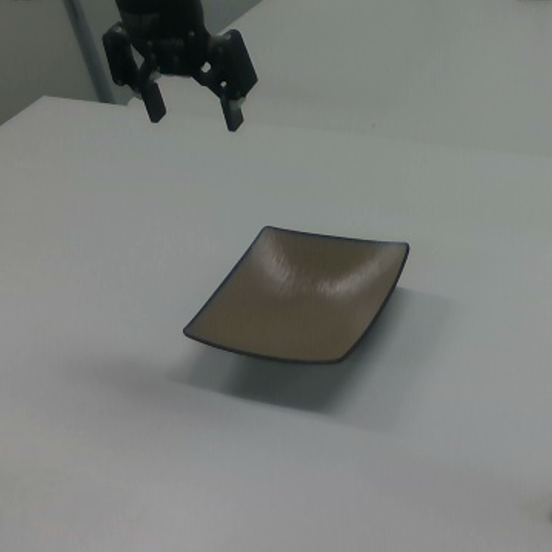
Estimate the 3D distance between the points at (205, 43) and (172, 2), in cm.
5.5
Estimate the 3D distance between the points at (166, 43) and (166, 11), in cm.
5.2
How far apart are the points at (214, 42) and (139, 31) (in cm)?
6.9
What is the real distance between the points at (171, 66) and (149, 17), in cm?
7.3
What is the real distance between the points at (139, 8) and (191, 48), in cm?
6.5
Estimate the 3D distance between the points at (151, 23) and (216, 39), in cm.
6.1
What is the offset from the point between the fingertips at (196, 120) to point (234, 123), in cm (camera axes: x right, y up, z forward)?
4.2, -0.5, -2.8
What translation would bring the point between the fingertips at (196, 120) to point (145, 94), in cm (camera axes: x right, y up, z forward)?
-4.9, 2.5, -1.2
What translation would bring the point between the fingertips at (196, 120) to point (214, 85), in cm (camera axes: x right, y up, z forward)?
2.7, 3.0, -5.8
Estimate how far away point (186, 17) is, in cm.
84.9
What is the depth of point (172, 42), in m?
0.88
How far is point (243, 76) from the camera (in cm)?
89.5
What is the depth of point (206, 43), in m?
0.87
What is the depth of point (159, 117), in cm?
96.3
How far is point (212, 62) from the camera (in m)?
0.90
